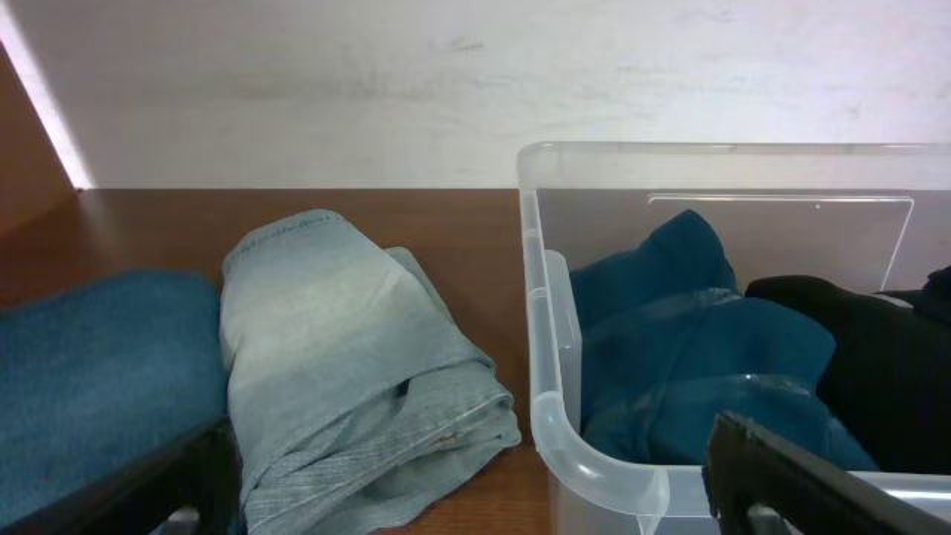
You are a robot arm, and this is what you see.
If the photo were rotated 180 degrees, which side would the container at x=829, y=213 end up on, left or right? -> left
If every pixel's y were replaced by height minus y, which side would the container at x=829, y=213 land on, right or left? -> right
